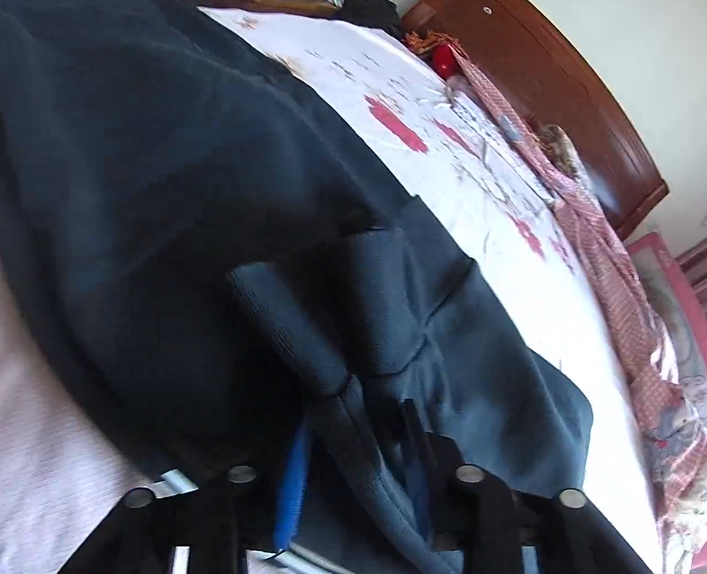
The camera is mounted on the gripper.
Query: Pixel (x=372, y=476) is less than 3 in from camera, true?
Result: no
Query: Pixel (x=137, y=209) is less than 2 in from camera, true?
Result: no
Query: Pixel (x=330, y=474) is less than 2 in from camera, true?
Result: no
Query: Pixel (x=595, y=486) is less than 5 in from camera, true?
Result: no
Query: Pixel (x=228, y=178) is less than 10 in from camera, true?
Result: yes
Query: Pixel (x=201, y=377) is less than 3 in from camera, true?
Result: no
